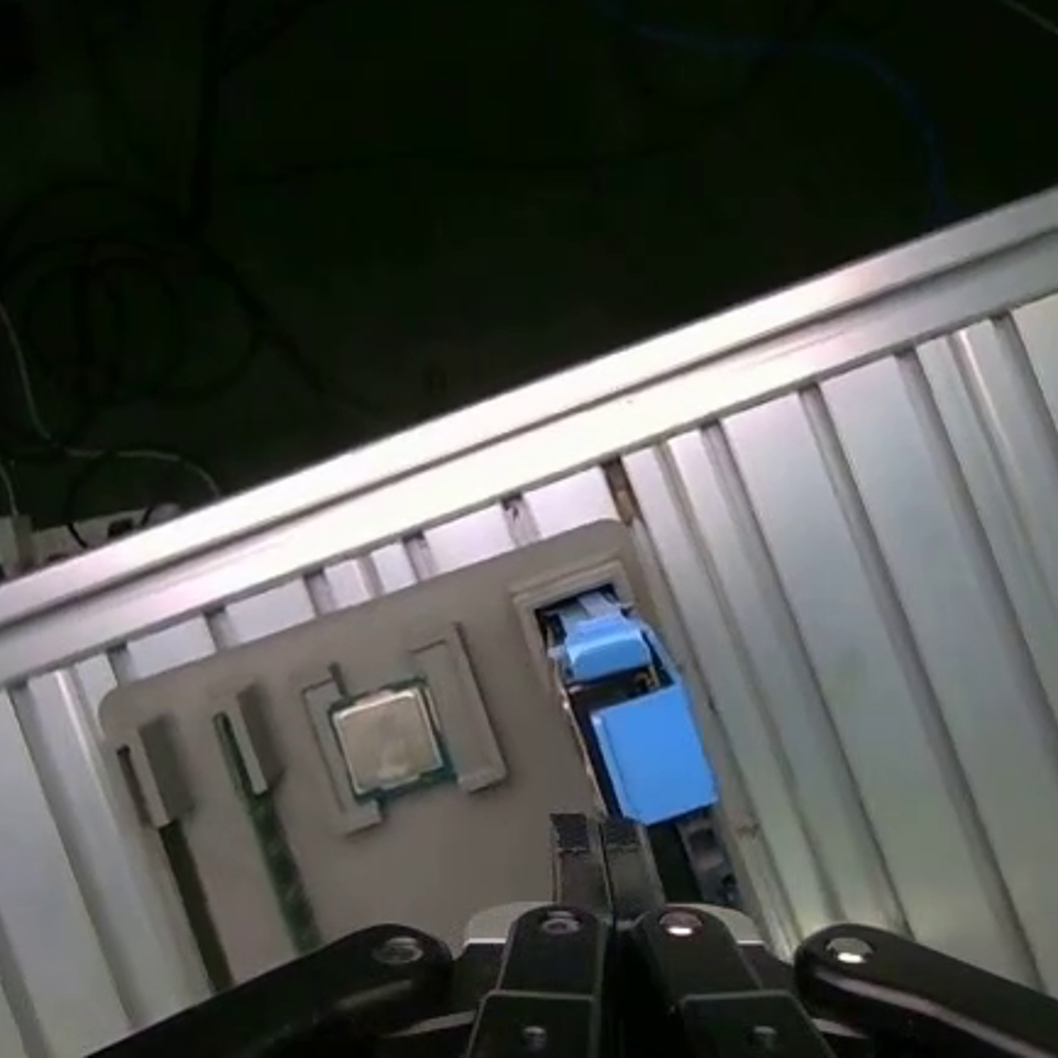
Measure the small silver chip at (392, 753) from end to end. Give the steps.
Physical size ≈ 3.4 cm
Opposite edges: (375, 695), (402, 787)
Apparent size = √((402 - 375)² + (787 - 695)²) = 96 px
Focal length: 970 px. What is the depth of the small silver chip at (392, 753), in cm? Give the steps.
Distance from the camera = focal length · physical size / apparent size = 970 · 3.4 / 96 = 34.4 cm
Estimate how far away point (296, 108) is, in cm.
119.8
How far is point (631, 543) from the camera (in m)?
0.360
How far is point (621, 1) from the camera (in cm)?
120.4
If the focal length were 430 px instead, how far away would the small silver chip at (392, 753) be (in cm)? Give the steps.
Distance from the camera = focal length · physical size / apparent size = 430 · 3.4 / 96 = 15.2 cm
